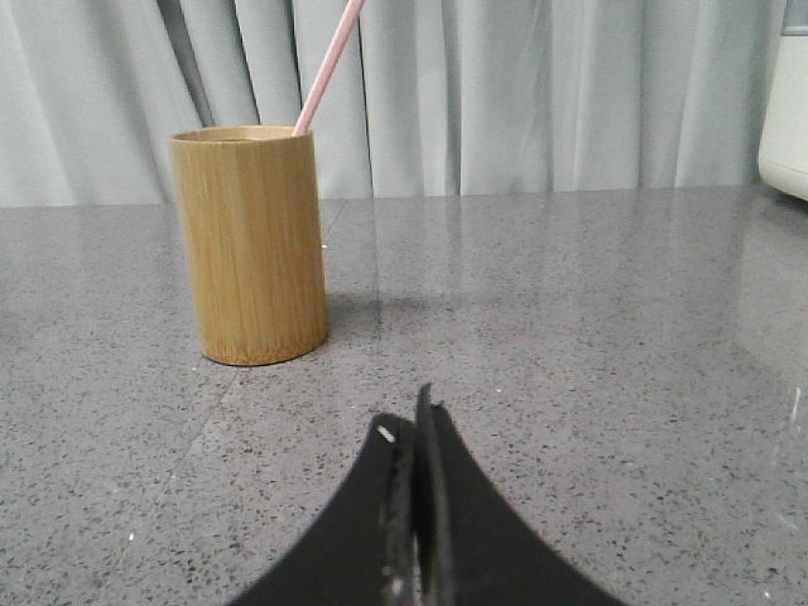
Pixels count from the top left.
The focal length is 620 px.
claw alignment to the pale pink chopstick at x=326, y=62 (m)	left: 0.046, up: 0.067
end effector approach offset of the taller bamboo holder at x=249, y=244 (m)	0.229
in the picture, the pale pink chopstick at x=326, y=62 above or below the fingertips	above
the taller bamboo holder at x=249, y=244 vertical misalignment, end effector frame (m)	down: 0.026
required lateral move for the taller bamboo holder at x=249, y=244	left
